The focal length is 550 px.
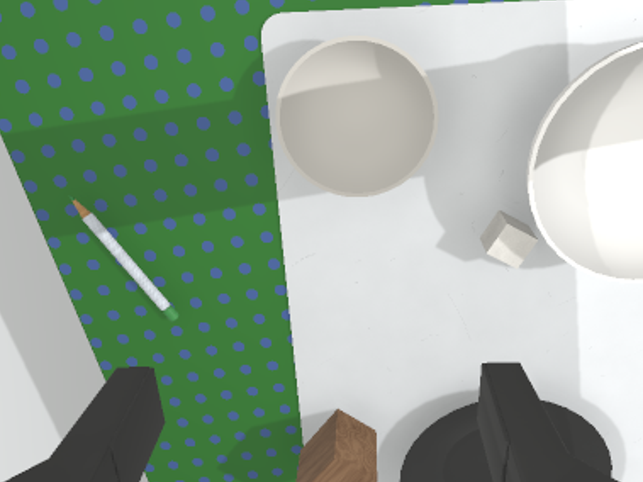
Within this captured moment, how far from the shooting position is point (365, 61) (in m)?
0.366

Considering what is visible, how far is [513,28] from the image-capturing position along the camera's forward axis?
0.356 metres

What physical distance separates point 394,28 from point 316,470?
0.351 m

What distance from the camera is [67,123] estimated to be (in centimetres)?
41.0

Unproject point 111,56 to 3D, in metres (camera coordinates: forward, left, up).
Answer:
(0.388, 0.145, 0.128)

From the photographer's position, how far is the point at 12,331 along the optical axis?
62.8 centimetres

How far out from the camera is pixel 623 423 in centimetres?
48.7

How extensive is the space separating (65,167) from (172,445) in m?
0.274

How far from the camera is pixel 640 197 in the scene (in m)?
0.394

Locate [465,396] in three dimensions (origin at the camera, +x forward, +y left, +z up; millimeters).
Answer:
(486, -126, -135)

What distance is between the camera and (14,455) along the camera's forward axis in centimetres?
60.8

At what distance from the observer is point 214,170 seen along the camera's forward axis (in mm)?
417

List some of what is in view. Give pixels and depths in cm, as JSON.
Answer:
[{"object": "bowl", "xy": [357, 116], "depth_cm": 38.6}, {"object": "block", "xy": [508, 240], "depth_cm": 39.2}, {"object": "plate", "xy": [462, 477], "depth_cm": 52.1}, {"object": "pen", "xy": [126, 262], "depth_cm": 44.7}]

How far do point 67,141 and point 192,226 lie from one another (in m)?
0.109

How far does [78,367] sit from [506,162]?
598mm
